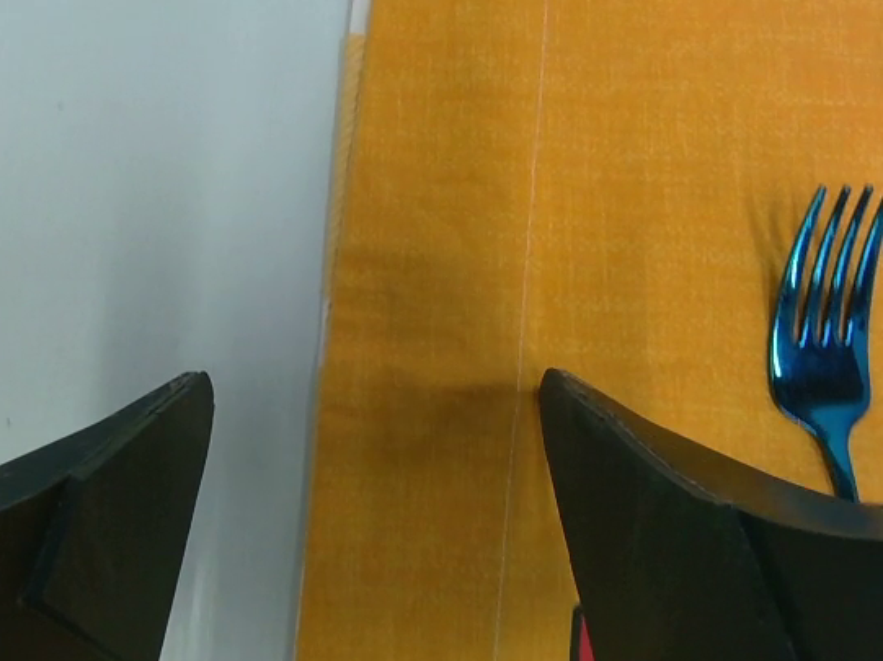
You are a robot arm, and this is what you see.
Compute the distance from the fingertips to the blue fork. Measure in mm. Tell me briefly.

111 millimetres in a straight line.

